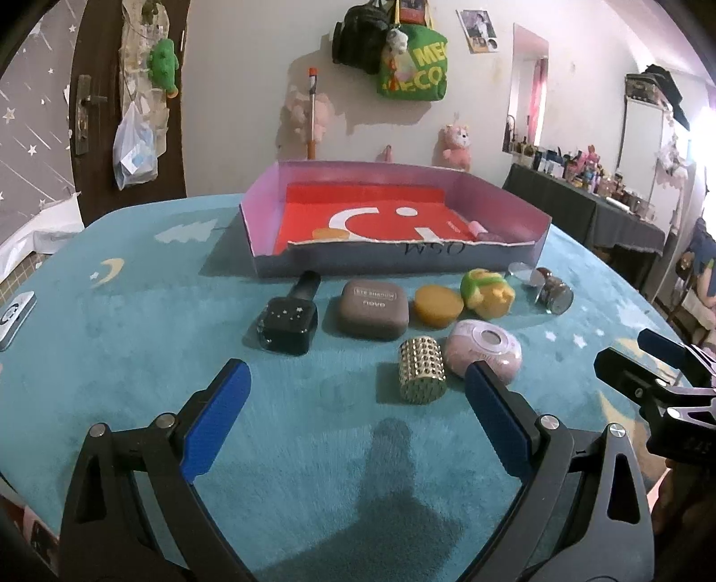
What's the camera-distance offset of the point at (160, 200) beyond the point at (402, 505) (millimetres)?
Answer: approx. 882 mm
What's the camera-distance offset of the point at (306, 340) beyond the point at (267, 400) (millimetres)?
Answer: approx. 26 mm
What's the camera-distance offset of the point at (428, 65) beyond the point at (313, 477) (millimetres)?
Answer: approx. 774 mm
How far back from the lens is the point at (424, 485) (millimetres)?
Answer: approx. 100 mm
The point at (428, 65) is how far from the point at (402, 505) (millimetres)?
Answer: approx. 1338 mm
